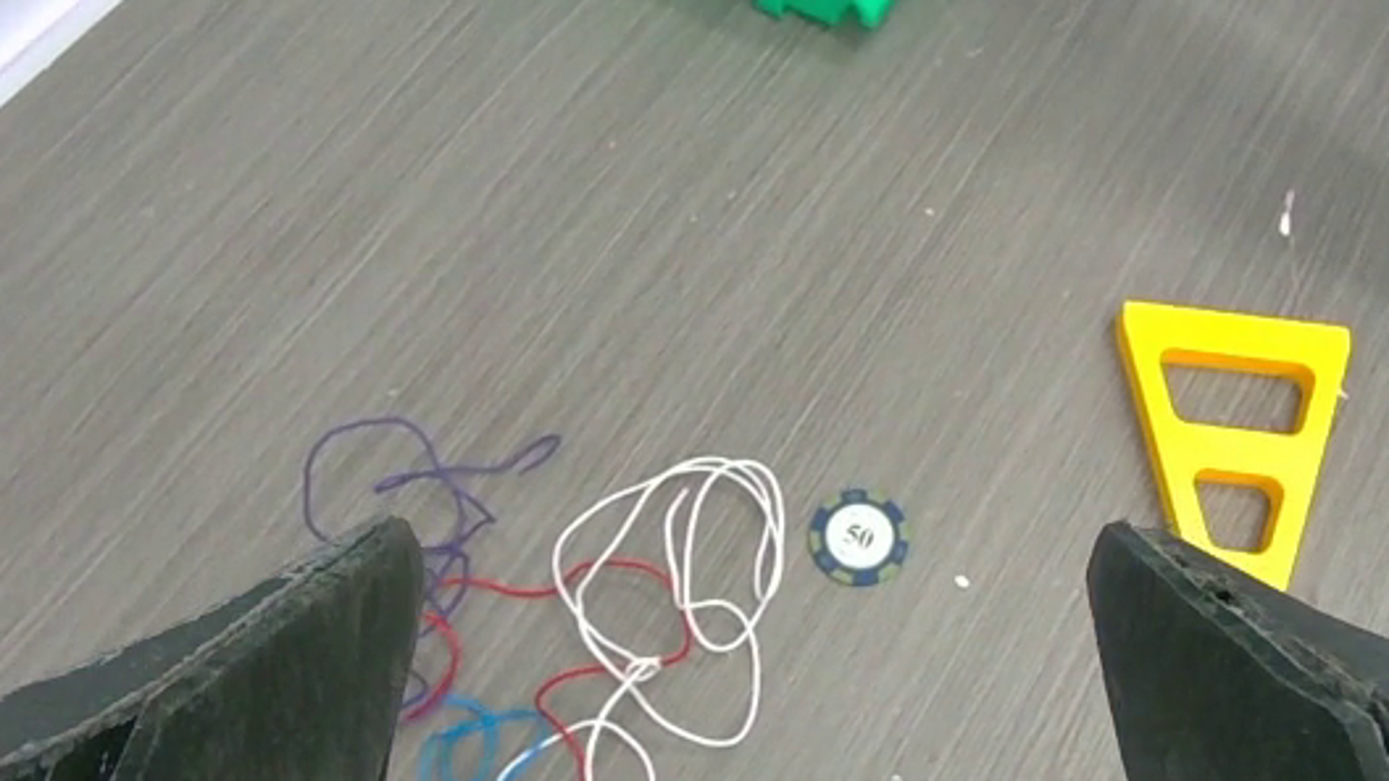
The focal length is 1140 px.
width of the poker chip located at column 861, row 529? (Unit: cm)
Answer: 4.0 cm or so.
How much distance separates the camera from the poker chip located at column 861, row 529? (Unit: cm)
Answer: 46.2 cm, roughly.
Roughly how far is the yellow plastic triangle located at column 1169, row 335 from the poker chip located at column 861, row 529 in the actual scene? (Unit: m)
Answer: Approximately 0.156 m.
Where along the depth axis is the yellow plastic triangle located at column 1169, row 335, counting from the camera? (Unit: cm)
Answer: The camera is 48.2 cm from the yellow plastic triangle located at column 1169, row 335.
